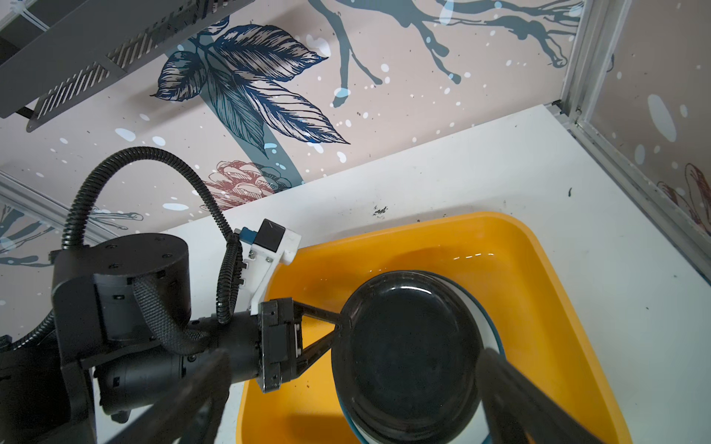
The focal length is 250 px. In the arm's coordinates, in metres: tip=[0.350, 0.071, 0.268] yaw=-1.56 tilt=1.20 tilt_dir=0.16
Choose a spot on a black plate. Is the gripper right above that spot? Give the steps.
Black plate: at (418, 378)
Where the gripper would land: (431, 414)
Error right in the image: about -0.008 m
Error up in the image: about 0.028 m
Image right, in the arm's axes = (cos(yaw), sin(yaw)) = (cos(-1.56), sin(-1.56)) = (0.011, -1.000)
Image up, in the arm's axes = (-sin(yaw), cos(yaw)) = (1.000, 0.011)
Move = error right * image right + error up * image up = -0.008 * (0.011, -1.000) + 0.028 * (1.000, 0.011) = (0.028, 0.008) m
Goal = tip + move = (0.350, 0.071) + (0.028, 0.008) = (0.378, 0.079) m
Distance to move = sqrt(0.028^2 + 0.008^2) = 0.029 m
Lined up (within 0.02 m)? 0.029 >= 0.02, so no
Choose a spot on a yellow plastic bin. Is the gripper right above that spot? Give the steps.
Yellow plastic bin: at (480, 248)
Where the gripper would land: (431, 414)
Error right in the image: about 0.094 m
Error up in the image: about 0.171 m
Image right, in the arm's axes = (cos(yaw), sin(yaw)) = (cos(-1.56), sin(-1.56)) = (0.011, -1.000)
Image up, in the arm's axes = (-sin(yaw), cos(yaw)) = (1.000, 0.011)
Move = error right * image right + error up * image up = 0.094 * (0.011, -1.000) + 0.171 * (1.000, 0.011) = (0.172, -0.092) m
Goal = tip + move = (0.350, 0.071) + (0.172, -0.092) = (0.522, -0.021) m
Distance to move = sqrt(0.172^2 + (-0.092)^2) = 0.195 m
Lined up (within 0.02 m)? 0.195 >= 0.02, so no
